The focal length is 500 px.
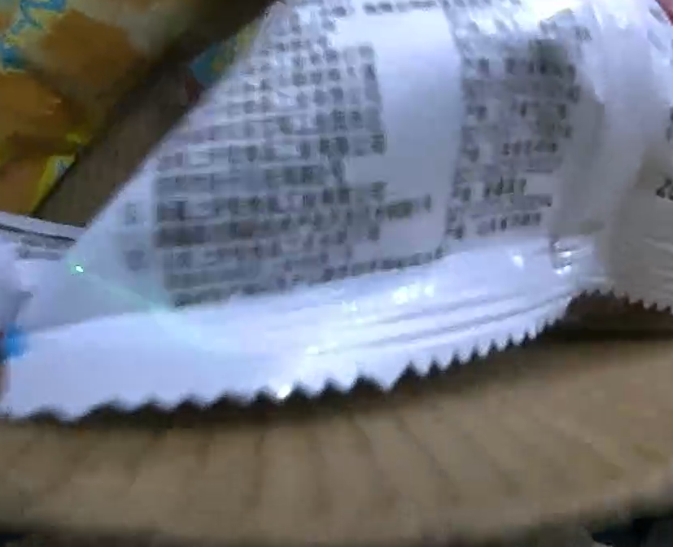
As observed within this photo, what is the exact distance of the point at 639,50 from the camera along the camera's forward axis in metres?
0.047

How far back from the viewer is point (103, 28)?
8.4 cm

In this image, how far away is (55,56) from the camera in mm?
84

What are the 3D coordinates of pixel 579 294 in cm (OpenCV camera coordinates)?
(3.1, 0.3, 5.9)

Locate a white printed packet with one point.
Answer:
(428, 164)

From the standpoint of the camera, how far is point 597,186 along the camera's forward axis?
53 mm

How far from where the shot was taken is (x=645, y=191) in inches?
2.15

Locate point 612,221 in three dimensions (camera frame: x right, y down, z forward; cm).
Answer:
(3.5, -0.5, 5.7)

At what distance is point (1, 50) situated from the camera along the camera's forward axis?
7.9 cm

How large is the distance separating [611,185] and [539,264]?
1.3cm

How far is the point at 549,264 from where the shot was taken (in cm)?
5.6

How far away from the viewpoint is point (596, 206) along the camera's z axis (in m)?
0.055
